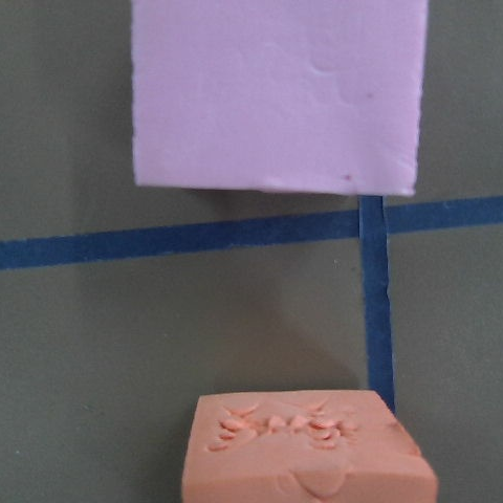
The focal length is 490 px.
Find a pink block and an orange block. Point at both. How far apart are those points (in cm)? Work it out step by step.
Pink block: at (278, 94), depth ≈ 10.3 cm
Orange block: at (307, 445), depth ≈ 12.6 cm
Offset across the image ≈ 8.4 cm
Depth offset = 12.6 - 10.3 = 2.3 cm
Total distance = √(offset across the image² + depth offset²) = √(8.4² + 2.3²) = 8.7 cm
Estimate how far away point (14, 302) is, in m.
0.165
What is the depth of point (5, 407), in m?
0.171
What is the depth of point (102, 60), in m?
0.155
